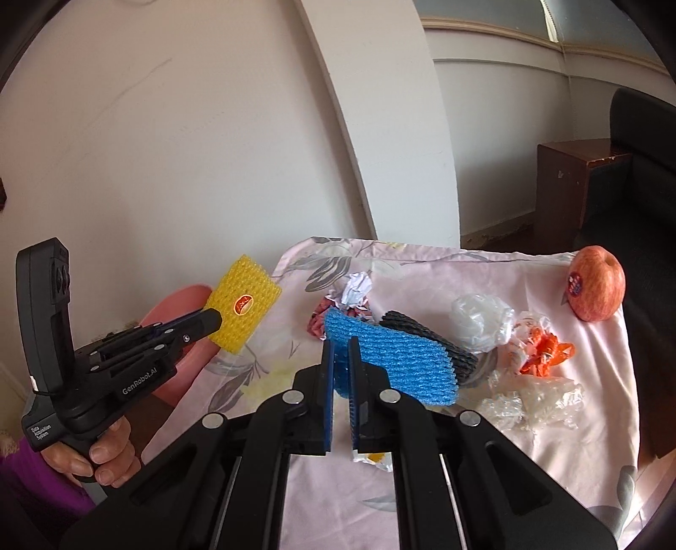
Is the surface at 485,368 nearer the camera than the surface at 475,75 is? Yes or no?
Yes
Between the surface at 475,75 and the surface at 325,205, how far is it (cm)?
Approximately 77.7 cm
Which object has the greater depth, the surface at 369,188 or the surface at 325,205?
The surface at 325,205
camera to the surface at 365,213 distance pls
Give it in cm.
Approximately 78.5 cm
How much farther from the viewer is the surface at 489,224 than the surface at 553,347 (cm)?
Approximately 88.4 cm
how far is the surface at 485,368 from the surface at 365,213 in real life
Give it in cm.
Approximately 64.7 cm
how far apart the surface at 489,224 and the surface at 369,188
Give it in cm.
Approximately 74.3 cm
